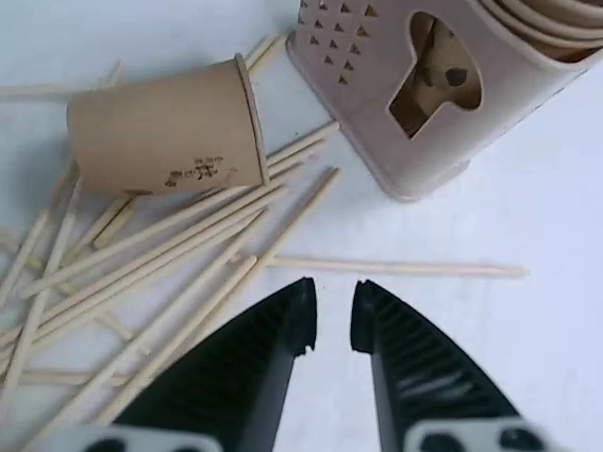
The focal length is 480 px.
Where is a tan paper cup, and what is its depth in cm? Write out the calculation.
Position in the image: (181, 132)
Opposite edges: (78, 161), (257, 117)
Apparent size = sqrt((257 - 78)**2 + (161 - 117)**2) = 184 px
Physical size ~ 8.8 cm
Depth = focal length * physical size / apparent size = 480 * 8.8 / 184 = 23.0 cm
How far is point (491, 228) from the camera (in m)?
0.324
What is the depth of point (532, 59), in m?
0.172
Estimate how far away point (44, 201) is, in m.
0.273
